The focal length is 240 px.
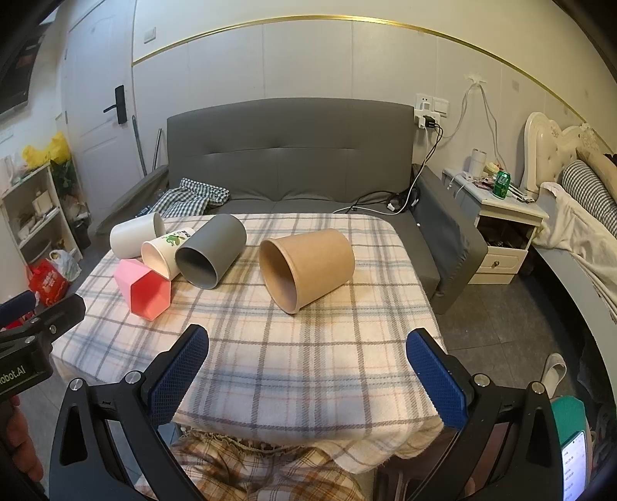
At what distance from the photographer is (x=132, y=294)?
0.735ft

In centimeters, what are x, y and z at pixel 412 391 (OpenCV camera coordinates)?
(10.2, 13.1, 19.2)

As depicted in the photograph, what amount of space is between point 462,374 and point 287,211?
90.1cm

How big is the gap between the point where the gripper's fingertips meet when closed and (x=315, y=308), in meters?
0.158

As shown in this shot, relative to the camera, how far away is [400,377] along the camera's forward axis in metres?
0.206

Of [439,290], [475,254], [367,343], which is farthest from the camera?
[439,290]

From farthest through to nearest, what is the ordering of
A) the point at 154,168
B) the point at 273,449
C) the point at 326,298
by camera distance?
the point at 154,168 > the point at 273,449 > the point at 326,298

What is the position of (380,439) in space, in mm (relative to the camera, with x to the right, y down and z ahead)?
(69, 174, 171)

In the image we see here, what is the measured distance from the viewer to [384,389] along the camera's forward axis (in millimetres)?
197

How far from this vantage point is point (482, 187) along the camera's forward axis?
78.6cm

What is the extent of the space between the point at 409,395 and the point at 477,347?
2.659 feet

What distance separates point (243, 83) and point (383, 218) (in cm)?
89.0

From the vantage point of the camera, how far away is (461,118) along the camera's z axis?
2.727ft

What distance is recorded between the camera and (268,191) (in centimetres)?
101.8

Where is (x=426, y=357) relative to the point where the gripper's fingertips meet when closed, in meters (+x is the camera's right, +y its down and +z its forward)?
(0.048, 0.005, -0.045)

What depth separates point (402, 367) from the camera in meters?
0.215

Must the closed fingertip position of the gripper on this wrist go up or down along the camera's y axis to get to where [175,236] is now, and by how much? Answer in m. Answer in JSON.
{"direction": "up", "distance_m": 0.069}

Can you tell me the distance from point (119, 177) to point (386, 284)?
1.749 metres

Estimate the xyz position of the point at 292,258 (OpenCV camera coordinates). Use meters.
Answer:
(-0.016, 0.000, 0.234)

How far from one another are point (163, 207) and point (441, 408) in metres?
1.061

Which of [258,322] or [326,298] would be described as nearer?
[258,322]

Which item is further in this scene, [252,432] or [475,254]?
[475,254]

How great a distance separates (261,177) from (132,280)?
0.851 m

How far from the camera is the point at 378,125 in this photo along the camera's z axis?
83.4 centimetres

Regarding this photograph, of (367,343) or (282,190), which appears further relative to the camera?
(282,190)

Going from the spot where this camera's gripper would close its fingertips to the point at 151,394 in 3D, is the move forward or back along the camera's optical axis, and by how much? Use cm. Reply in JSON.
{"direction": "back", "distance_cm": 7.5}

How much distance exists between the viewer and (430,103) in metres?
0.818
